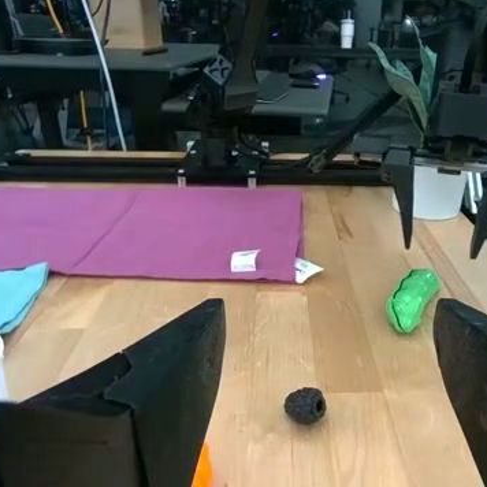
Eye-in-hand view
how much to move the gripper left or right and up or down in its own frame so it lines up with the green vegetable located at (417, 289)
Move 4 inches to the right and 5 inches down.
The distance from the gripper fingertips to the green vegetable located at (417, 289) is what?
approx 12 inches
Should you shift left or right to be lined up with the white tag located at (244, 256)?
The white tag located at (244, 256)? left.
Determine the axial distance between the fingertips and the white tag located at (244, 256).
About 13 inches along the axis.
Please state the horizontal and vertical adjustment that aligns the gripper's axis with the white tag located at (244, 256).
In the gripper frame, pointing the fingers straight at the white tag located at (244, 256) calls for a shift of 2 inches to the left and 4 inches down.
